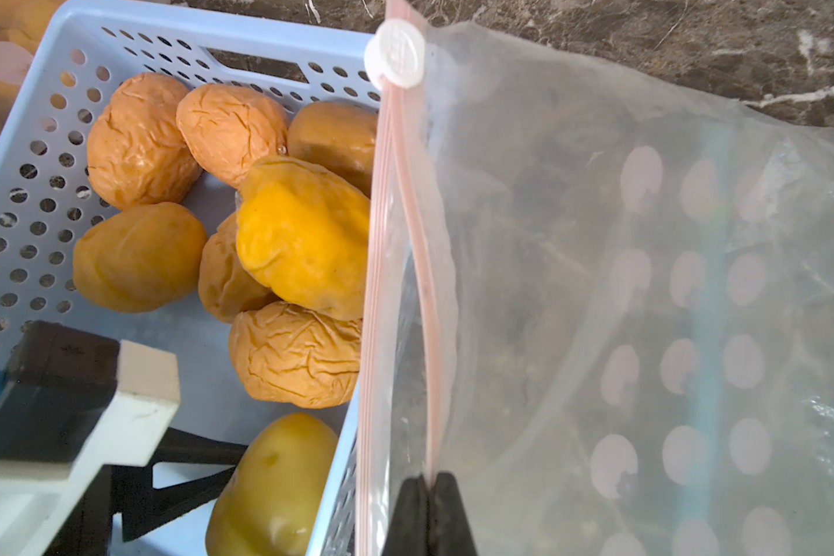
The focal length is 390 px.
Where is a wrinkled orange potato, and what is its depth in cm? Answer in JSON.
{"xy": [230, 120], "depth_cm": 22.1}
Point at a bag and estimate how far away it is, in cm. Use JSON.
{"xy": [660, 435], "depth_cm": 20.8}
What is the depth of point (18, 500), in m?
0.120
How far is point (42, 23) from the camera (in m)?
0.251
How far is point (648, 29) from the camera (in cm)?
25.1
